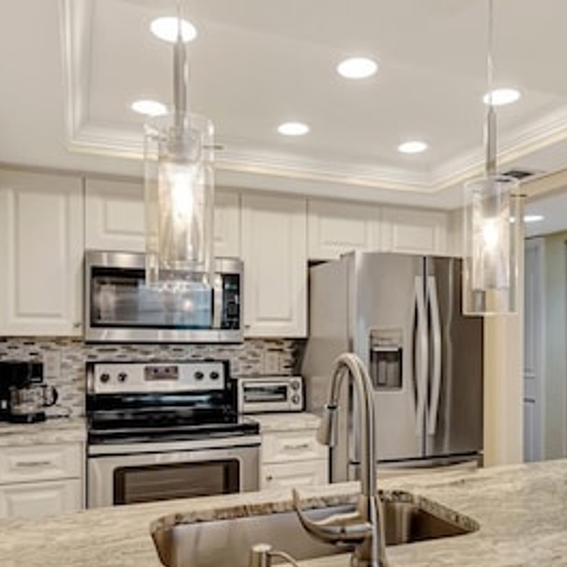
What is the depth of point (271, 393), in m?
3.36
